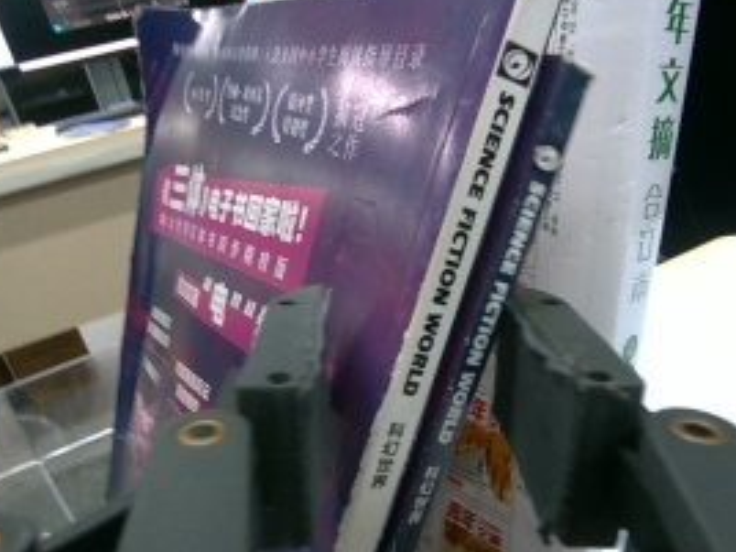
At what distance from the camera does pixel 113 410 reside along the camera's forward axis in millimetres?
273

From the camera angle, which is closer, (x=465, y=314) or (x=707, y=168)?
(x=465, y=314)

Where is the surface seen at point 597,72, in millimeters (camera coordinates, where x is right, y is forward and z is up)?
(49, 128, 44)

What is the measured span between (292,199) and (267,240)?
0.057ft

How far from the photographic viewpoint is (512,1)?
7.2cm

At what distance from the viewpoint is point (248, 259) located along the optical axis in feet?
0.487

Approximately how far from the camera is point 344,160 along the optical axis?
0.098 metres

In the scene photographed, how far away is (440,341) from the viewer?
83mm

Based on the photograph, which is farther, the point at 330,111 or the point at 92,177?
the point at 92,177

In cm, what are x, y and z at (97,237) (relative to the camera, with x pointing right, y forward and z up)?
(-62.6, 136.8, 8.9)

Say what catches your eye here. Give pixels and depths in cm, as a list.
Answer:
- white volume [622,141]: 12.7 cm
- purple magazine [333,237]: 10.0 cm

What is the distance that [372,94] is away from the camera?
0.306ft

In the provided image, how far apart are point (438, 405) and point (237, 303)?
8.3 cm

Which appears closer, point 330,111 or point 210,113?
point 330,111

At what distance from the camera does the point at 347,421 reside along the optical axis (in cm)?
8.9

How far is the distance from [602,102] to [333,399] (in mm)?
87

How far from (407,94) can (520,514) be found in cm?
12.5

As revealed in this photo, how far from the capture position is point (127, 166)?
4.413 ft
